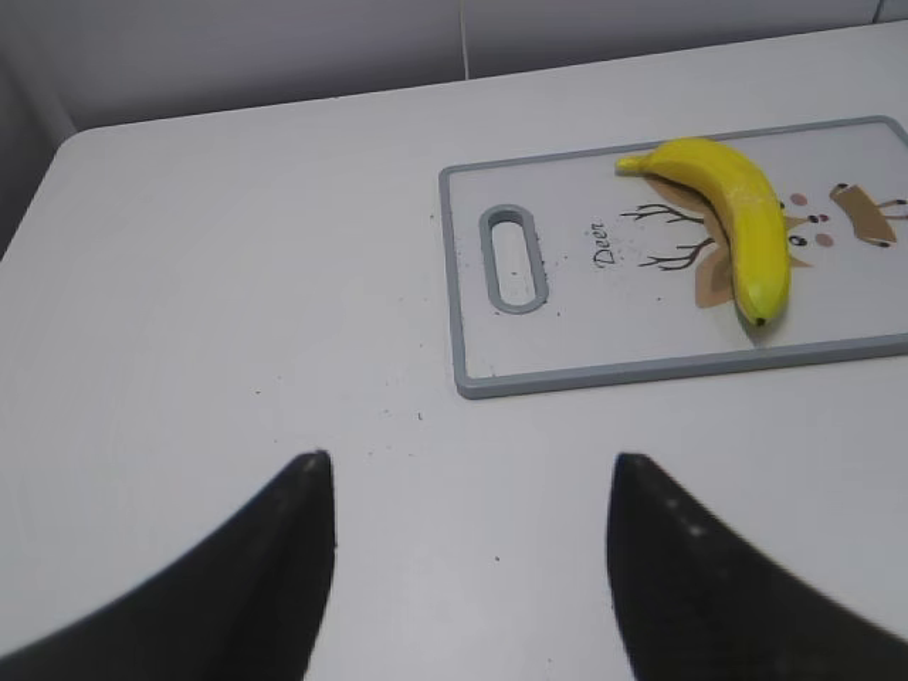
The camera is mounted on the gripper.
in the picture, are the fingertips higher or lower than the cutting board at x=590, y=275 Lower
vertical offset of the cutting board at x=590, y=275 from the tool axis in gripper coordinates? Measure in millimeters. 68 mm down
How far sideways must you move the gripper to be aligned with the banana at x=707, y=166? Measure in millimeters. 172 mm right
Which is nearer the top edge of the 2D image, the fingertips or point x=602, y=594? The fingertips
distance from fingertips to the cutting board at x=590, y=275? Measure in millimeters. Around 369 mm
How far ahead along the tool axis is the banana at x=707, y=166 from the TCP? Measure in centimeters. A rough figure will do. Around 40 cm
